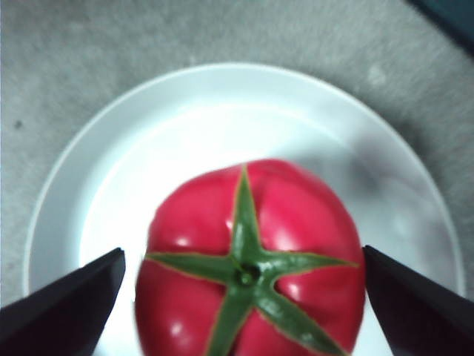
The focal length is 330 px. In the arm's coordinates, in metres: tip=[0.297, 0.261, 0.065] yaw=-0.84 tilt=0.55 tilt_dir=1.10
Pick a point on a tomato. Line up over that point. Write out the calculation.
Tomato: at (252, 270)
Where the gripper would land: (245, 257)
Gap right in the image ≈ 0.009 m
Gap up in the image ≈ 0.000 m
Image right, in the arm's axes = (cos(yaw), sin(yaw)) = (cos(-0.84), sin(-0.84)) = (0.667, -0.745)
Image up, in the arm's axes = (-sin(yaw), cos(yaw)) = (0.745, 0.667)
Move = gap right × image right + gap up × image up = 0.009 × (0.667, -0.745) + 0.000 × (0.745, 0.667) = (0.006, -0.007) m
Goal = tip + move = (0.297, 0.261) + (0.006, -0.007) = (0.303, 0.254) m
Length of the move = √(0.006² + (-0.007)²) = 0.009 m
Lined up already (within 0.02 m)? 0.009 < 0.02, so yes
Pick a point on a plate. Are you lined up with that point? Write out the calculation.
Plate: at (193, 122)
Where the gripper would land: (245, 257)
Gap right in the image ≈ -0.032 m
Gap up in the image ≈ 0.061 m
Image right, in the arm's axes = (cos(yaw), sin(yaw)) = (cos(-0.84), sin(-0.84)) = (0.667, -0.745)
Image up, in the arm's axes = (-sin(yaw), cos(yaw)) = (0.745, 0.667)
Move = gap right × image right + gap up × image up = -0.032 × (0.667, -0.745) + 0.061 × (0.745, 0.667) = (0.024, 0.065) m
Goal = tip + move = (0.297, 0.261) + (0.024, 0.065) = (0.321, 0.326) m
Length of the move = √(0.024² + 0.065²) = 0.069 m
Lined up (within 0.02 m)? 0.069 ≥ 0.02, so no
